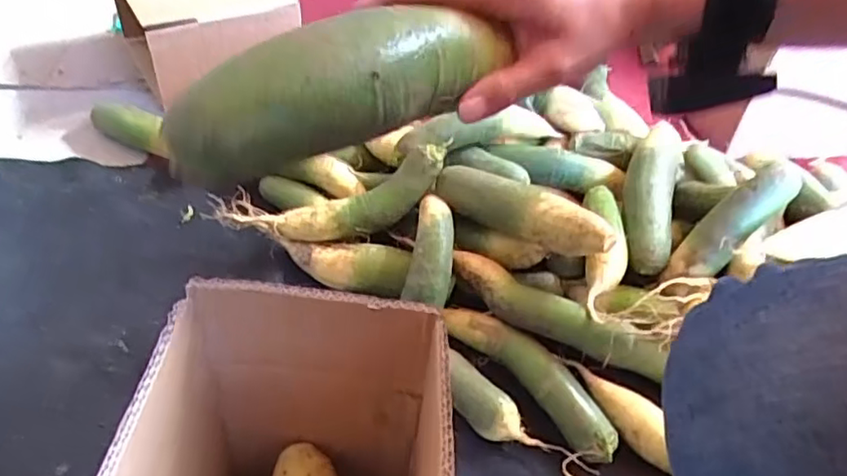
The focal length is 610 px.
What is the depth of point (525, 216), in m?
0.70
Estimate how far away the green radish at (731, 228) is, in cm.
71.2
